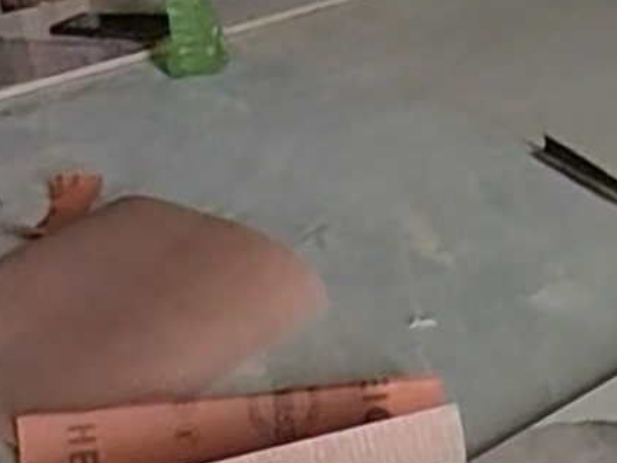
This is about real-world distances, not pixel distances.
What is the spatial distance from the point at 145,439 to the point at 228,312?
4.79 inches

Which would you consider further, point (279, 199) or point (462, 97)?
point (462, 97)

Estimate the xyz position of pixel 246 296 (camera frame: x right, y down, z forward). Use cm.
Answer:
(-4.0, 4.2, 72.3)

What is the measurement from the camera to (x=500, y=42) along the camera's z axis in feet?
4.042

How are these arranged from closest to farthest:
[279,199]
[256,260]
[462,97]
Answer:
[256,260]
[279,199]
[462,97]

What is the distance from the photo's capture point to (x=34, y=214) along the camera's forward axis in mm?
984

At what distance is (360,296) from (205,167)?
0.305 meters

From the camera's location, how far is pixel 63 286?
76.5 centimetres

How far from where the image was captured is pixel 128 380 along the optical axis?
67.8 centimetres

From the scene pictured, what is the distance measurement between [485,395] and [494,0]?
0.857 m

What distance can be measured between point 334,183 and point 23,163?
1.095 ft

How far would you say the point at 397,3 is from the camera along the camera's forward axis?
145.7cm

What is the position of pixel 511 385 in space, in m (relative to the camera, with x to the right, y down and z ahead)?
(0.119, 0.090, 0.651)

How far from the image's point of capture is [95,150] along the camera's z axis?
1089 mm

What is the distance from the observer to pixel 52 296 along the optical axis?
2.489 ft

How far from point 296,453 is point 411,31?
0.885 metres

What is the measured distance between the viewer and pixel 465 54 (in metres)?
1.215

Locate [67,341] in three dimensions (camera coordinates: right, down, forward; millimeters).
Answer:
(-149, 69, 706)

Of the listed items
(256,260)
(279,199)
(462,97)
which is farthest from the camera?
(462,97)

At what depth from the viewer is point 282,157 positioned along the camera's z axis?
1.015m

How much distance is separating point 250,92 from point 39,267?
1.537 feet
